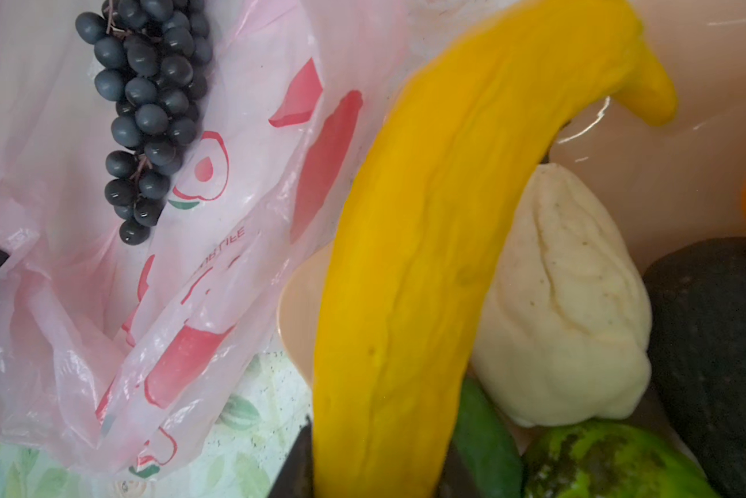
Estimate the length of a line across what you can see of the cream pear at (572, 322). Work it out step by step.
Real span ≈ 7.1 cm
Endpoints: (538, 425), (609, 215)
Apparent span = √((609 − 538)² + (425 − 215)²) = 222 px
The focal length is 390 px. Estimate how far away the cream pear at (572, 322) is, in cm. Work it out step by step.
Depth = focal length × real span / apparent span = 390 × 7.1 / 222 = 12.5 cm
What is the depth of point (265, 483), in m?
0.227
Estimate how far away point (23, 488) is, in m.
0.310
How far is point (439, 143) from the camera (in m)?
0.060
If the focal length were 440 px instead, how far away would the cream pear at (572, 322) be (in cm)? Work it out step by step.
Depth = focal length × real span / apparent span = 440 × 7.1 / 222 = 14.1 cm
